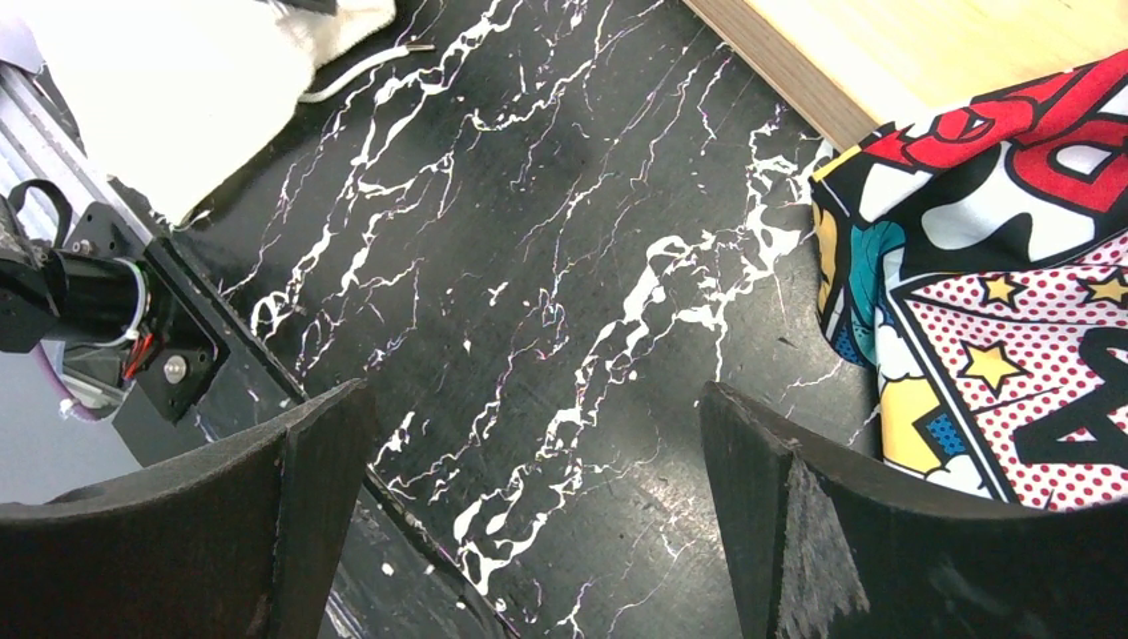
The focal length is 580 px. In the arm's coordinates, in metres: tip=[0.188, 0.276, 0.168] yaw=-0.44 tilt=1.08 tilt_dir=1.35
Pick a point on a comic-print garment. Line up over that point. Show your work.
Comic-print garment: at (973, 203)
Spot straight below the gripper: (659, 406)
Error right in the image ≈ 0.129 m
Error up in the image ≈ 0.069 m
Image right, in the arm's axes = (cos(yaw), sin(yaw)) = (cos(-0.44), sin(-0.44)) = (0.905, -0.426)
Image up, in the arm's axes = (-sin(yaw), cos(yaw)) = (0.426, 0.905)
Move = error right × image right + error up × image up = 0.129 × (0.905, -0.426) + 0.069 × (0.426, 0.905) = (0.146, 0.007) m
Goal = tip + move = (0.188, 0.276) + (0.146, 0.007) = (0.334, 0.283) m
Distance to move = √(0.146² + 0.007²) = 0.146 m
Lined up before moving (within 0.02 m)? 0.146 ≥ 0.02, so no
